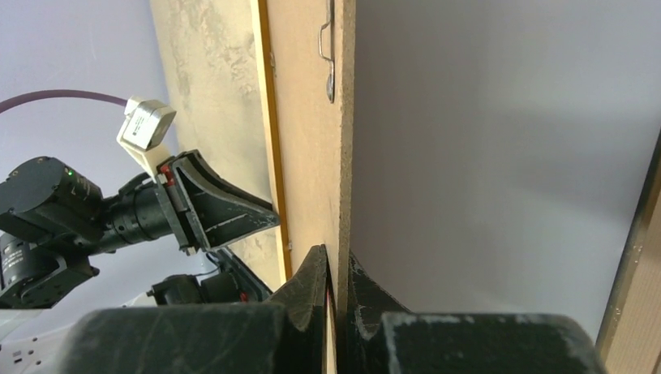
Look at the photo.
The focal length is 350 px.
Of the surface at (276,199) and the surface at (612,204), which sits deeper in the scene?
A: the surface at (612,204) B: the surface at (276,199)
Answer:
B
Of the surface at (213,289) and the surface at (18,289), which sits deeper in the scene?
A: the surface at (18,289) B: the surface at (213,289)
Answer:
B
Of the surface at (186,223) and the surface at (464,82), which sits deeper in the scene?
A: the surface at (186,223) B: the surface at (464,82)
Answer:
A
